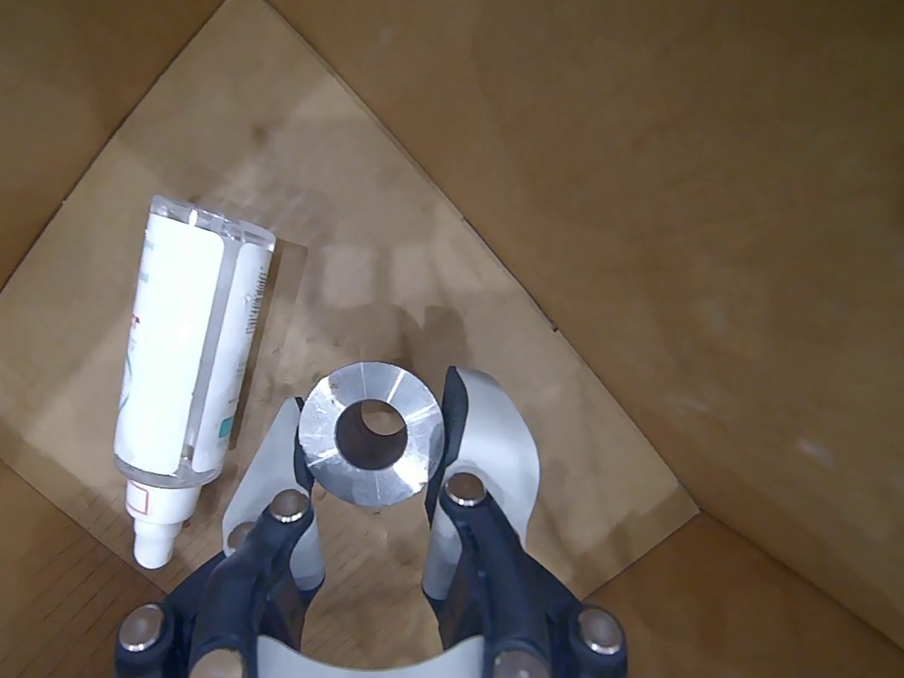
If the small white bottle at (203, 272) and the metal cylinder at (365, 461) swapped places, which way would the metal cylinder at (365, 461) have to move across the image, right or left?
left
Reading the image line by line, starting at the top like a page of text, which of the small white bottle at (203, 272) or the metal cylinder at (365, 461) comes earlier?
the small white bottle
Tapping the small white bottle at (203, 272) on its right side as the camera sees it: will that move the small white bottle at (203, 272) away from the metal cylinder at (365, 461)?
yes
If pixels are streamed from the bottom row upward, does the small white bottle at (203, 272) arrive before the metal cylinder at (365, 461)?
no
